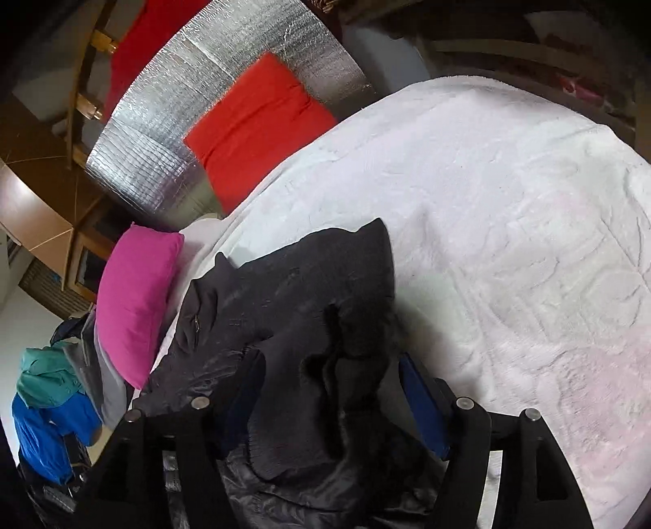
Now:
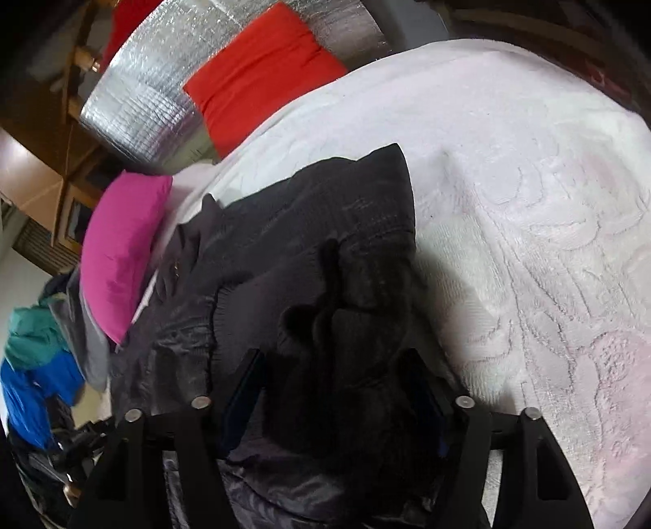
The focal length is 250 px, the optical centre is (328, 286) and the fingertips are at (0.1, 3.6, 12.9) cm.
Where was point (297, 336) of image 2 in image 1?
[314, 378]
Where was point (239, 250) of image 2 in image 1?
[256, 310]
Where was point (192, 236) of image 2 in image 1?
[209, 294]
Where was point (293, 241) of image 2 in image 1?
[304, 304]
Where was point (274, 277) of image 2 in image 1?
[292, 333]
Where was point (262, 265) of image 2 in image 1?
[279, 323]
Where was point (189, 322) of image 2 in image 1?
[222, 371]
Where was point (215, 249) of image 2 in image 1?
[233, 307]
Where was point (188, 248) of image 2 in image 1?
[207, 305]
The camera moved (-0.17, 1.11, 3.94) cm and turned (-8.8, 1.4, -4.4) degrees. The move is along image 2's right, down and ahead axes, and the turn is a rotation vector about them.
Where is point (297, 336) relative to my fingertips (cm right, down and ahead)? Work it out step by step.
Match in image 1: (314, 378)
Lens distortion: small
Without the rotation = (314, 378) rotated by (8.8, -1.4, 4.4) degrees = (303, 335)
Shift in x = 303 - 297 = 6 px, too small to triangulate
Depth by eye ≈ 11.2 cm
Right of the camera = (x - centre x) × depth / focal length = (297 - 328) × 11.2 / 250 = -1.4 cm
Down from the camera = (y - centre y) × depth / focal length = (336 - 286) × 11.2 / 250 = 2.2 cm
From the fingertips = (right, down, depth) - fingertips = (-1.4, 2.2, 11.2) - (0.1, 3.6, 12.9) = (-1.5, -1.4, -1.7) cm
Between the fingers? maybe
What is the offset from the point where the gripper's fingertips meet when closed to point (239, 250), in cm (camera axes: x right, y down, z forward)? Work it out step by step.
Match in image 1: (256, 310)
Lens distortion: too large to triangulate
Depth by eye ≈ 19.9 cm
Right of the camera ≈ -7.5 cm
Down from the camera ≈ -3.0 cm
From the fingertips = (right, down, depth) - fingertips = (-7.5, -3.0, 19.9) - (0.1, 3.6, 12.9) = (-7.6, -6.6, 7.0) cm
Between the fingers? no
